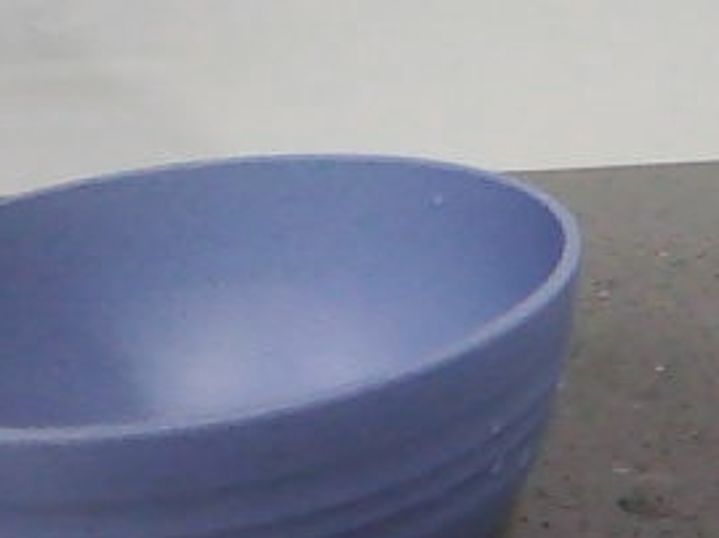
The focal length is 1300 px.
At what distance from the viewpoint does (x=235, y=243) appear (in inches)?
13.05

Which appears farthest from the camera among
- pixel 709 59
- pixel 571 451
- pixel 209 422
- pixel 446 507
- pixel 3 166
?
pixel 3 166

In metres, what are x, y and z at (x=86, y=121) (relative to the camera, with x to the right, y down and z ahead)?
(-0.118, -0.064, 0.604)

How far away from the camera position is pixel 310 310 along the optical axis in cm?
32.8

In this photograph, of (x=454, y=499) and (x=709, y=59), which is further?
(x=709, y=59)

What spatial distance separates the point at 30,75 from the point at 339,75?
0.435 feet

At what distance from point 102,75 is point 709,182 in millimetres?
267

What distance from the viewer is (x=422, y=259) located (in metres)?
0.31

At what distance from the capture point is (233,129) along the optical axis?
598 millimetres

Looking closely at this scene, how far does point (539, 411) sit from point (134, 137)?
1.307 feet

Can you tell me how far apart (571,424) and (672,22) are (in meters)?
0.28

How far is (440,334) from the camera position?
0.30 m

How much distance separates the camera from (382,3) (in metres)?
0.57

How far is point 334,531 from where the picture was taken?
0.685ft

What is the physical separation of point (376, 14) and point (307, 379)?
0.28 metres

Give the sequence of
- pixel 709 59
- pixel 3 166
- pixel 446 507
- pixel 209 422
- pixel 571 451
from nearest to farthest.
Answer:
pixel 209 422
pixel 446 507
pixel 571 451
pixel 709 59
pixel 3 166

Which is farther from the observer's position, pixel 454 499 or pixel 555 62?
pixel 555 62

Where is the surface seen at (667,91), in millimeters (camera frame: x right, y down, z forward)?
(136, -79, 570)

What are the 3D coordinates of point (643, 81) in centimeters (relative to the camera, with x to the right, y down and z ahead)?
(12.5, -8.3, 57.0)

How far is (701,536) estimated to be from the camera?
0.28m

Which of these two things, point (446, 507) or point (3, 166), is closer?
point (446, 507)

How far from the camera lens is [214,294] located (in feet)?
1.09

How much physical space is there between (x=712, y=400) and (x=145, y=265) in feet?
0.49
